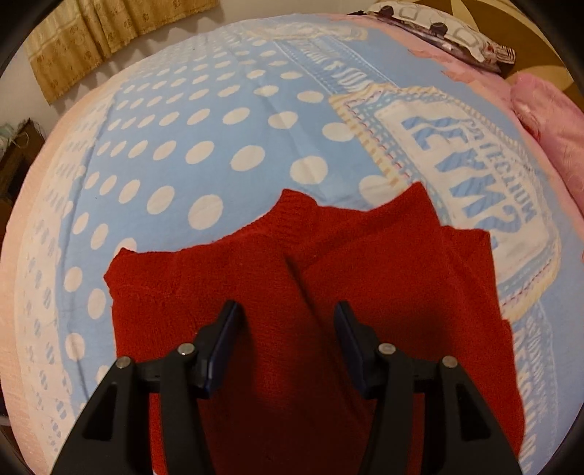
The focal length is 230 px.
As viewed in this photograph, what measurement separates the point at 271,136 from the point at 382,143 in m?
0.101

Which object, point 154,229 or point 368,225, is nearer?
point 368,225

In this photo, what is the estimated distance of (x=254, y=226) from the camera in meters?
0.138

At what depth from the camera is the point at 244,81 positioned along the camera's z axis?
23.7 cm

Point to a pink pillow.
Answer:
[548,106]

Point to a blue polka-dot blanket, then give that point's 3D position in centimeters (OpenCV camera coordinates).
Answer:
[204,154], at (-7.4, -8.7, 18.3)

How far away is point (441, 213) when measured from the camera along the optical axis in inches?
5.44

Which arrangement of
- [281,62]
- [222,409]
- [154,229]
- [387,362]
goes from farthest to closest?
[281,62], [154,229], [222,409], [387,362]

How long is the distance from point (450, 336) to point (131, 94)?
0.597 meters

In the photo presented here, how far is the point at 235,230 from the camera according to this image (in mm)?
146

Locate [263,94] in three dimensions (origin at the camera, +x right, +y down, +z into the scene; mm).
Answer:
(-26, -180, 215)

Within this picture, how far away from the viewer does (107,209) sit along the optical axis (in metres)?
0.177

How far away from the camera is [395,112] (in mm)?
190

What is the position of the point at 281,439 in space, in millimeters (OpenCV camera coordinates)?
(-2, 99, 84)

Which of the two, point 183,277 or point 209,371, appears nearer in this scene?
point 209,371

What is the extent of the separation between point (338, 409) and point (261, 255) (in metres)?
0.094

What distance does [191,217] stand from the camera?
0.517 ft

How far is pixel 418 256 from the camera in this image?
0.117 meters

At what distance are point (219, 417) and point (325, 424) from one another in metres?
0.055
